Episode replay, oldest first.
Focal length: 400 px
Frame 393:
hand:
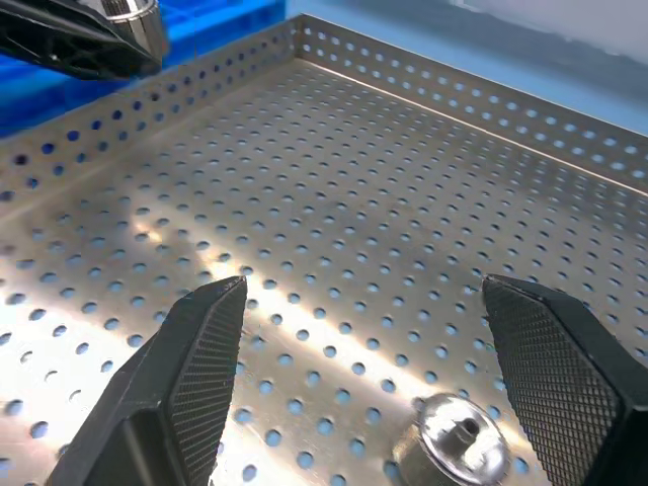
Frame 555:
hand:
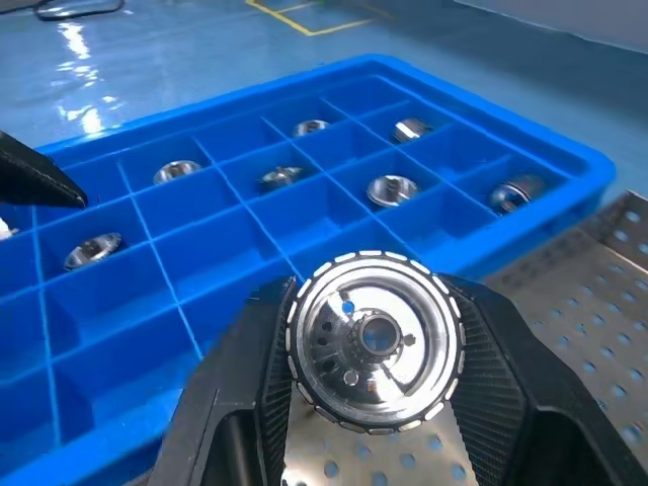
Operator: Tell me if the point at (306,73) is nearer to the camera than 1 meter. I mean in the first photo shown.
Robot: Yep.
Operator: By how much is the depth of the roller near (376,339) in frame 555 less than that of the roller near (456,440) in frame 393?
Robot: 0.065 meters.
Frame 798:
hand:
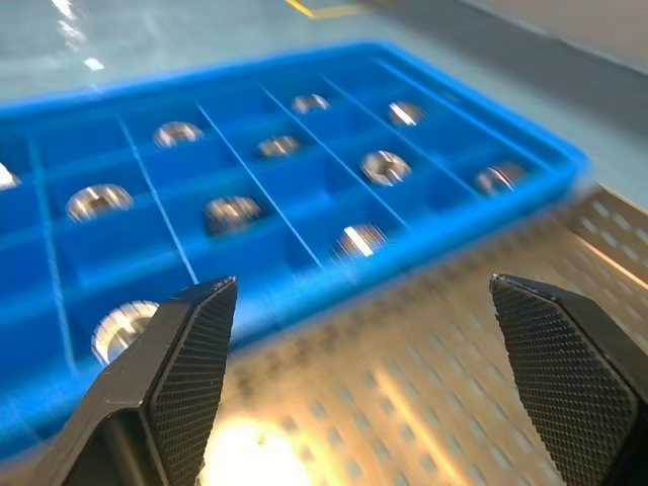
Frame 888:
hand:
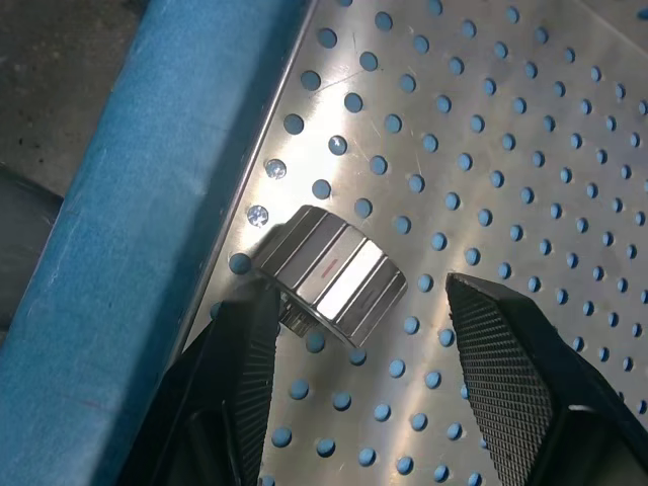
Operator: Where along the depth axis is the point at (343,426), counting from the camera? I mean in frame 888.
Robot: 0.141 meters.
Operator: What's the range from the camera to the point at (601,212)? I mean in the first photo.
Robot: 0.320 meters.
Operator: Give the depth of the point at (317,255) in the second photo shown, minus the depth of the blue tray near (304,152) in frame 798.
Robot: -0.074 meters.
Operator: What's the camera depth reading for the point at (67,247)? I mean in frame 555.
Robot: 0.245 meters.
